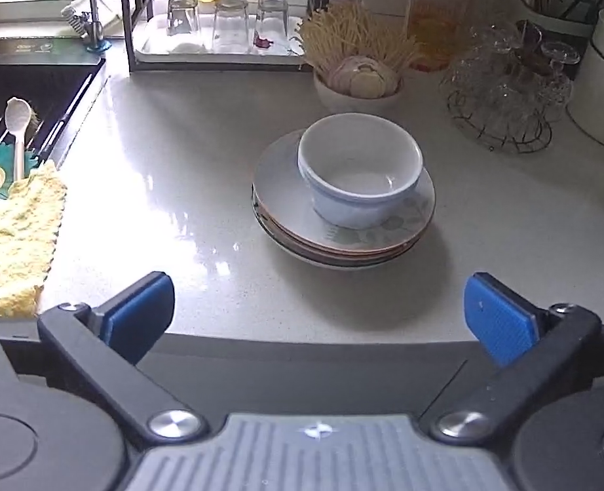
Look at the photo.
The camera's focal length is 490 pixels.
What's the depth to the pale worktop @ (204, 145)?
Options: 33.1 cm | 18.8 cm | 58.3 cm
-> 58.3 cm
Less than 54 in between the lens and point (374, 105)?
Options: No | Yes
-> Yes
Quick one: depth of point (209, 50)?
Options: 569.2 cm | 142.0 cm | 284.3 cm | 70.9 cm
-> 70.9 cm
